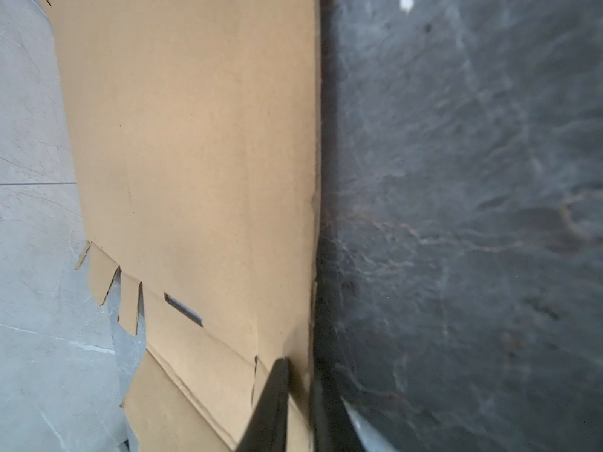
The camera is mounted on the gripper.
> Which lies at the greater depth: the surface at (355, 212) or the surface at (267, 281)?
The surface at (267, 281), I'd say.
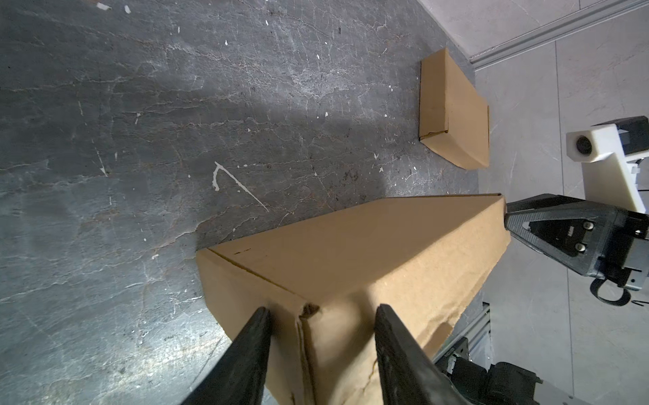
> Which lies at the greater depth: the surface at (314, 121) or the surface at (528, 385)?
The surface at (528, 385), I'd say.
